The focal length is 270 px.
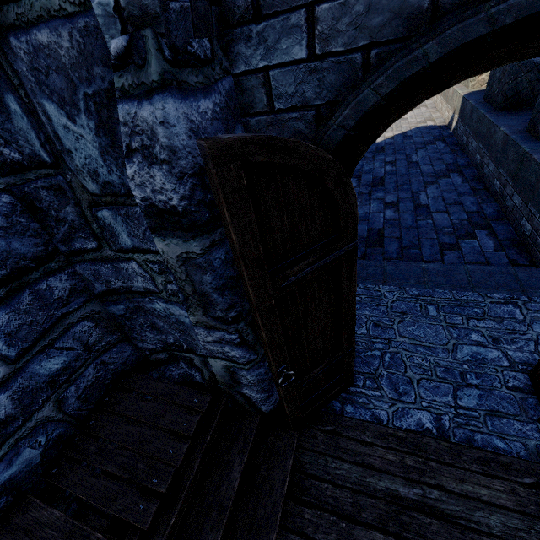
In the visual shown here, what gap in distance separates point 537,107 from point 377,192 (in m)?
2.78

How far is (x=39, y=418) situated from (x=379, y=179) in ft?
24.3

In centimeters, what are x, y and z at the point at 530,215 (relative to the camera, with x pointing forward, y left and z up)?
(398, -384, 80)

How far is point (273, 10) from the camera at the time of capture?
119 cm

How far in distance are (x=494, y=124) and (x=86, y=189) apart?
23.5 ft

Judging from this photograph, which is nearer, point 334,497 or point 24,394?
point 24,394

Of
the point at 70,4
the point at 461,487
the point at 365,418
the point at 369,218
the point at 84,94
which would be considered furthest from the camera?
the point at 369,218

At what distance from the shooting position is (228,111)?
139 centimetres

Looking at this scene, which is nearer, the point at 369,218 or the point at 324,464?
the point at 324,464

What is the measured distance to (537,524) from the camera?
6.16ft

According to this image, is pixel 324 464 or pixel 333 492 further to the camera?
pixel 324 464

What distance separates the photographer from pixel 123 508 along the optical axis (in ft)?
6.12

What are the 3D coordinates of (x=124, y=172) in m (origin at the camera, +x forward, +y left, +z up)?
(1.53, 0.83, 0.55)

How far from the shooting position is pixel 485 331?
121 inches

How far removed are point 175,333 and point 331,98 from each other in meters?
2.28

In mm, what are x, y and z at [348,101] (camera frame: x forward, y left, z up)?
(1239, -358, 773)

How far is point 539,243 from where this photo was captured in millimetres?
3719

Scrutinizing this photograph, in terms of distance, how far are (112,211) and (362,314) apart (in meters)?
3.04

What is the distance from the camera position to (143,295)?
234 cm

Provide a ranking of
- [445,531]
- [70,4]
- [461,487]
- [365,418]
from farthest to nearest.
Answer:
[365,418] → [461,487] → [445,531] → [70,4]

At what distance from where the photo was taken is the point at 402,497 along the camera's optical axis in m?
2.11

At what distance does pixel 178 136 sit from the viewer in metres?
1.12

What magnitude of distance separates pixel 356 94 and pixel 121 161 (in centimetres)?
126
